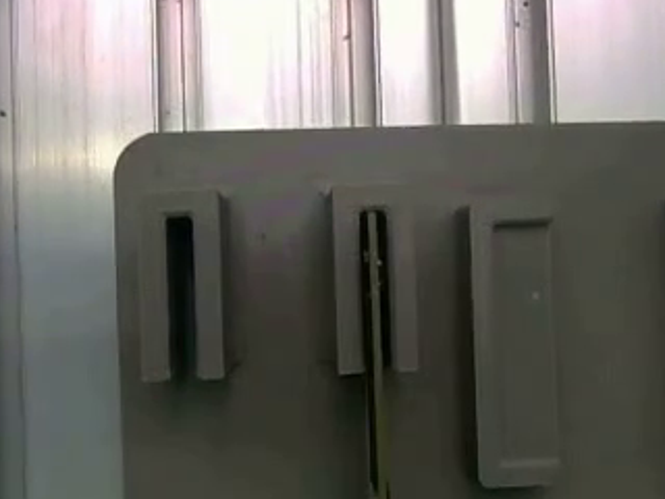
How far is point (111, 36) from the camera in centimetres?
18.2

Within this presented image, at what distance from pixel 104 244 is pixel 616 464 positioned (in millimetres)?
121

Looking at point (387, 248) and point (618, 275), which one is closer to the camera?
point (387, 248)

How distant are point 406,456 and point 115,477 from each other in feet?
0.208

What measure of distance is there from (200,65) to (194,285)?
55 mm

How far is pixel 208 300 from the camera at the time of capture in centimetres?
15.2

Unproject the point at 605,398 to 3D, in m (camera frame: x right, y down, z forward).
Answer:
(0.059, 0.032, 0.176)

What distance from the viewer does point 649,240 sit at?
0.581 ft

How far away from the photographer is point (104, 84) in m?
0.182

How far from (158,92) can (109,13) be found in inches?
0.82

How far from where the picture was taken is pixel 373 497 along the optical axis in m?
0.158

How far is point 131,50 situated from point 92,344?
65mm

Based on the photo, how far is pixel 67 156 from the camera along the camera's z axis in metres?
0.181

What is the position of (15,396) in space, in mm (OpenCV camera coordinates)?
(-70, 32, 180)

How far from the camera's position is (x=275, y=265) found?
0.173m

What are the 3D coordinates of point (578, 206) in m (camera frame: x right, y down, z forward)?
(0.053, -0.009, 0.176)

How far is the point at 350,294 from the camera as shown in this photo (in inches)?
6.34

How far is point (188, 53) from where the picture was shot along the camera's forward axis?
0.186 metres

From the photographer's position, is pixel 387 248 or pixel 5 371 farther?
pixel 5 371

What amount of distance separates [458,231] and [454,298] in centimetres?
1.4
